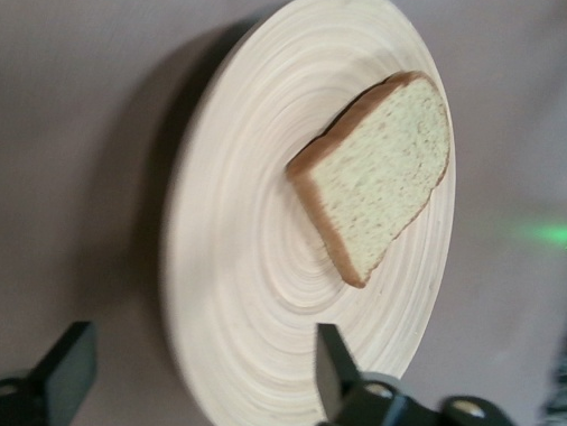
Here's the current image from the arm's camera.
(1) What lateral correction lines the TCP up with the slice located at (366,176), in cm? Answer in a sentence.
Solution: The TCP must translate sideways to align with the slice located at (366,176), by 10.7 cm right.
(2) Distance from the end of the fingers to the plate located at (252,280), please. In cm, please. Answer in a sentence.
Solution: The distance from the fingertips to the plate located at (252,280) is 11.3 cm.
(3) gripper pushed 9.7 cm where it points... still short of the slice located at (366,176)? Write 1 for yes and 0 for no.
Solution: 1
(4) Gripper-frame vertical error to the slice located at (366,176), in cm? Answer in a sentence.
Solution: The up/down offset of the slice located at (366,176) from the tool axis, in the gripper's own frame, is 5.9 cm up.
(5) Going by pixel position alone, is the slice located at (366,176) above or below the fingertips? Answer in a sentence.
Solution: The slice located at (366,176) appears above the fingertips in the picture.
